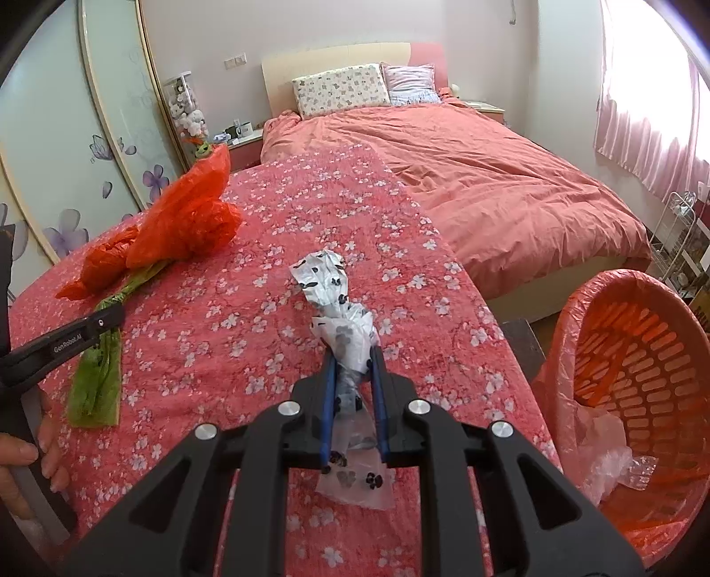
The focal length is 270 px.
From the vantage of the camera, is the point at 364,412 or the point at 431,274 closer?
the point at 364,412

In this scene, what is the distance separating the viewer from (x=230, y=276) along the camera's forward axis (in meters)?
0.208

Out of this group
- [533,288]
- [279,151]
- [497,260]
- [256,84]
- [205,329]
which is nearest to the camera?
[205,329]

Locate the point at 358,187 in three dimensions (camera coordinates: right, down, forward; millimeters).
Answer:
(5, -111, 279)

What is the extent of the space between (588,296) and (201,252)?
345 mm

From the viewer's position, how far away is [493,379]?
0.127 metres

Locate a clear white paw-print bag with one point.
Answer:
[330,283]

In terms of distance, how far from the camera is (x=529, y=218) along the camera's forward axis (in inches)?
23.39

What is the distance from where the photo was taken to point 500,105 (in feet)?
6.719

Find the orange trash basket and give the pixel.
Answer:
[639, 400]

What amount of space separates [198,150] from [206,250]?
219.5cm

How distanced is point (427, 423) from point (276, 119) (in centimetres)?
212.5

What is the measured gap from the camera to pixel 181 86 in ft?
4.380

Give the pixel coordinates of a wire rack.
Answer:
[679,243]

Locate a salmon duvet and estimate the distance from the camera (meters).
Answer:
(488, 177), 0.805 meters

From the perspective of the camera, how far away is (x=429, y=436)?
63 mm

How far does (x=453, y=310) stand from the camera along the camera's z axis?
161 mm

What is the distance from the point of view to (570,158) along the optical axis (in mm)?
1782

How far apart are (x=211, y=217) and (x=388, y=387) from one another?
204 millimetres

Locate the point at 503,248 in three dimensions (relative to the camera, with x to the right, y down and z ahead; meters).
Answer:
(0.339, -0.095, 0.547)

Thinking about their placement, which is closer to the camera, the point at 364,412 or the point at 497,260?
the point at 364,412
